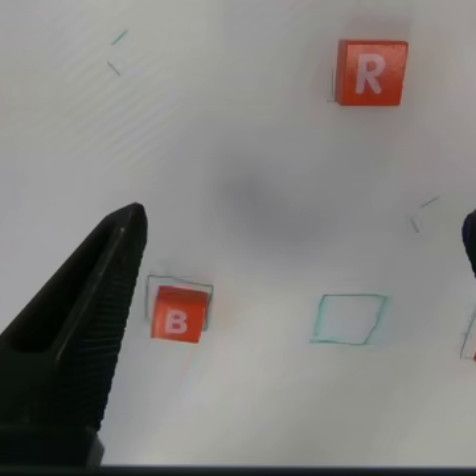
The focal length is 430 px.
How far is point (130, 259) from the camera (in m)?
0.111
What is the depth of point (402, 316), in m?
0.285
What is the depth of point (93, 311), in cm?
8.8
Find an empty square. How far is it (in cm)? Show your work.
Pixel: (351, 319)
Edges: (316, 319), (380, 319)
Size in the image = 380 - 316 = 64 px
Actual size ~ 4.3 cm
Distance from the camera = focal length * actual size / size in the image = 430 * 4.3 / 64 = 28.9 cm
